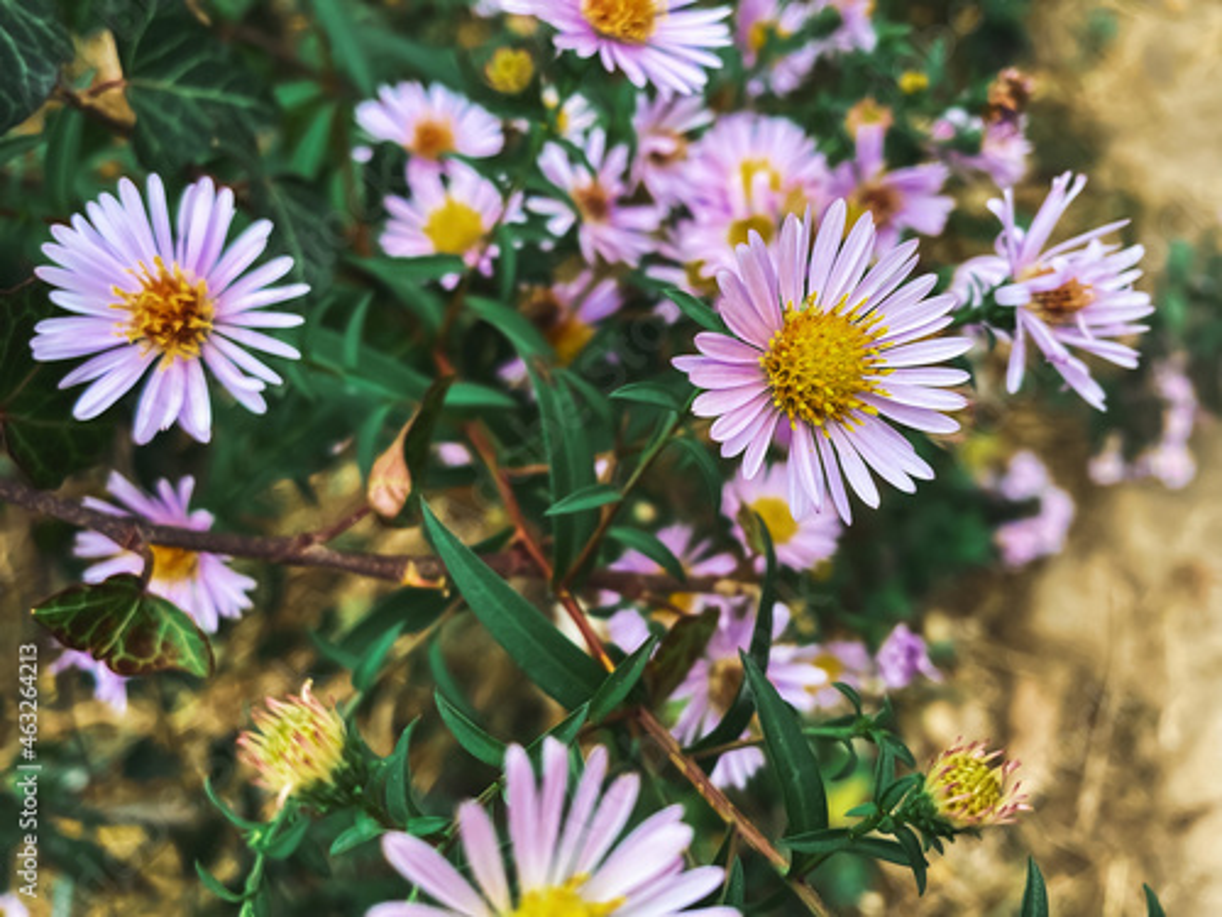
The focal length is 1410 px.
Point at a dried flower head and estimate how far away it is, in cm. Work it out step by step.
Pixel: (299, 749)
Edge pixels: (257, 710), (348, 795)
Size in pixels = √((348 - 257)² + (795 - 710)²) = 125 px
Real size ≈ 1.1 cm
Distance = focal length · real size / size in pixels = 1410 · 1.1 / 125 = 12.4 cm
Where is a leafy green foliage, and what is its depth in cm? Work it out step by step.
Pixel: (516, 622)
Edge pixels: (424, 504), (587, 698)
Size in pixels = √((587 - 424)² + (698 - 504)²) = 253 px
Real size ≈ 2.5 cm
Distance = focal length · real size / size in pixels = 1410 · 2.5 / 253 = 13.9 cm
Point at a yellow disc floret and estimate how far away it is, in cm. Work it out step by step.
Pixel: (824, 363)
Edge pixels: (788, 416), (863, 304)
Size in pixels = √((863 - 788)² + (416 - 304)²) = 135 px
Real size ≈ 1.3 cm
Distance = focal length · real size / size in pixels = 1410 · 1.3 / 135 = 13.6 cm
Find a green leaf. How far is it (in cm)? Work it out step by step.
Pixel: (565, 465)
Edge pixels: (553, 380), (568, 570)
Size in pixels = √((568 - 553)² + (570 - 380)²) = 191 px
Real size ≈ 2.1 cm
Distance = focal length · real size / size in pixels = 1410 · 2.1 / 191 = 15.5 cm
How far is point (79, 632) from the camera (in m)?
0.14
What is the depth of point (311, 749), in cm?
12.6
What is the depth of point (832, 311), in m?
0.14
